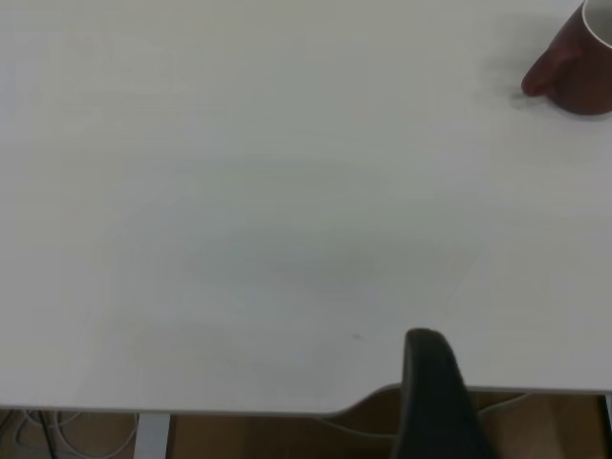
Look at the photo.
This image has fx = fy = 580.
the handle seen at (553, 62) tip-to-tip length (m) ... 0.059
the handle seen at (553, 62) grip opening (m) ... 0.027
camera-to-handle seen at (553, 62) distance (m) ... 0.544
